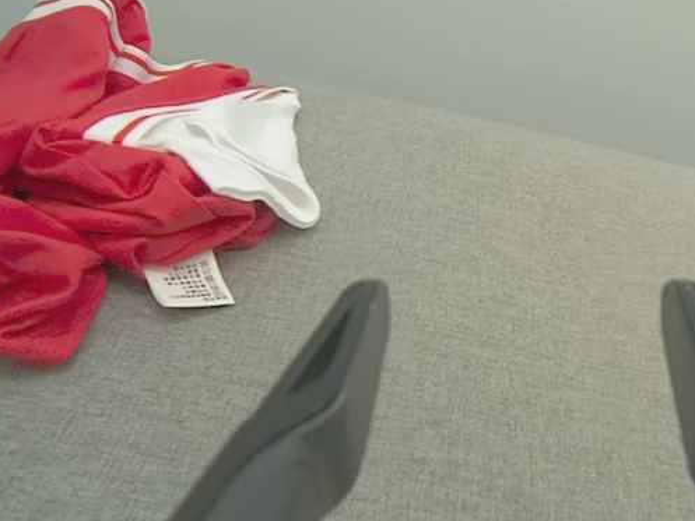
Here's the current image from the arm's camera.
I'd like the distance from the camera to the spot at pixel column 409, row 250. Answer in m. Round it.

That's 0.31 m.

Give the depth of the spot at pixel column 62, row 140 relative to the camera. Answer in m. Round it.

Maybe 0.28 m.

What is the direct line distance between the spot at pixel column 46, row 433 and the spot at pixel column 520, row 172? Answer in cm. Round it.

~27 cm

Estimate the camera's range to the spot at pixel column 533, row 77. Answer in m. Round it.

That's 0.73 m.

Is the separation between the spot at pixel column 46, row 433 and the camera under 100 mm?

No.

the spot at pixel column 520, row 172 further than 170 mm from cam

Yes.

